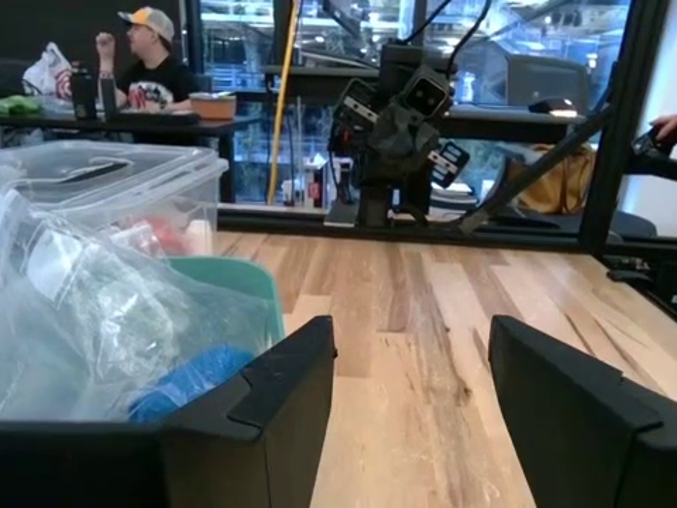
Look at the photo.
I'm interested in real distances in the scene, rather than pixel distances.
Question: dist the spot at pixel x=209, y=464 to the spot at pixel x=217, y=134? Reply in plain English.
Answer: Approximately 229.4 centimetres.

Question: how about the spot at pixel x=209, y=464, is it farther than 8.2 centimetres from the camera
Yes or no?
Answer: no

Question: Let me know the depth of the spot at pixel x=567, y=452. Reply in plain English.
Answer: Roughly 6.9 centimetres from the viewpoint.

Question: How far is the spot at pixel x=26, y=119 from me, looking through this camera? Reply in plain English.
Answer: Maybe 238.7 centimetres.

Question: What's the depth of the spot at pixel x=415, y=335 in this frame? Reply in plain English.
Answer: 43.2 centimetres from the camera.

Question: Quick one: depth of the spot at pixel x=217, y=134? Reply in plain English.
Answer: Approximately 219.2 centimetres.

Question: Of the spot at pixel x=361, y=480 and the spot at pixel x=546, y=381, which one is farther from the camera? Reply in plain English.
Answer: Looks like the spot at pixel x=361, y=480.

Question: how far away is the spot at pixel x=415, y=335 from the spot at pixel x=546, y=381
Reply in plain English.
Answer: That's roughly 36.4 centimetres.

